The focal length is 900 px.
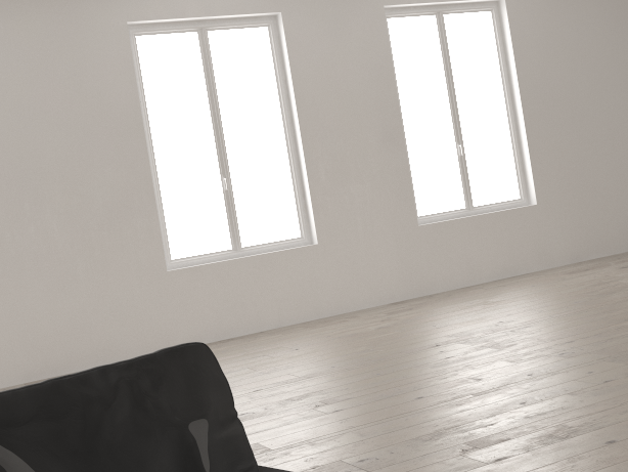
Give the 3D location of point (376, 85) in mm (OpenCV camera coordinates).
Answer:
(730, -1756, 10572)

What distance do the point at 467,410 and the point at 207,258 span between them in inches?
198

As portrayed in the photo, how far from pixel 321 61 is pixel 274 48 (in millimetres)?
558

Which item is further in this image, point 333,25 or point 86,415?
point 333,25

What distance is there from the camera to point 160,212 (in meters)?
9.49

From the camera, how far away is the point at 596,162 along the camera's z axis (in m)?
12.0

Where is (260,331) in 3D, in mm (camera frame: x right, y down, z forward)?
(-586, 1031, 9812)

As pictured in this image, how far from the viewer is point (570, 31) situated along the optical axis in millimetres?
11893

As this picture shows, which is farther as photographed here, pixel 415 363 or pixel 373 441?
pixel 415 363

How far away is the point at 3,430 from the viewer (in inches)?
80.0

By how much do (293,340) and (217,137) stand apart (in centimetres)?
247

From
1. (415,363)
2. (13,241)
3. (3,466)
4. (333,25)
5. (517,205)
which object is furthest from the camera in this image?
(517,205)

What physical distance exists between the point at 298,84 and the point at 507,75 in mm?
3059

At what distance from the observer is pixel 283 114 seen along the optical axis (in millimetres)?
10191

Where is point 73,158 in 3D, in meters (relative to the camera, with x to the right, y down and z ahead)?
(-2.42, -0.78, 8.97)

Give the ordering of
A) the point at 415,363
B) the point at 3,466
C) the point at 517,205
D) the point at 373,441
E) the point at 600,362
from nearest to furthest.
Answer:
the point at 3,466 → the point at 373,441 → the point at 600,362 → the point at 415,363 → the point at 517,205

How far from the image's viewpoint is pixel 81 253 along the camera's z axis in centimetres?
898

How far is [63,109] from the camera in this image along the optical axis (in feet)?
29.4

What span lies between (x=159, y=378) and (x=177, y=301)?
7165 mm

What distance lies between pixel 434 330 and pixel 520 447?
382 cm

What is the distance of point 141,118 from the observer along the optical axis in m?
9.31

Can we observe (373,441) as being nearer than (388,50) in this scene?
Yes

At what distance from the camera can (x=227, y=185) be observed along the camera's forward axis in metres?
9.80
